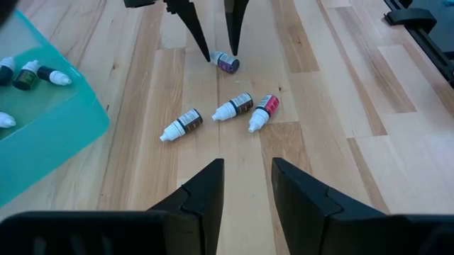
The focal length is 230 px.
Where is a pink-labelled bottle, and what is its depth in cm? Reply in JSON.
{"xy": [265, 109], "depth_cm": 24.5}
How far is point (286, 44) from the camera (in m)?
0.325
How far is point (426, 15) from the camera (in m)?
0.326
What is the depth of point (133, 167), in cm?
23.8
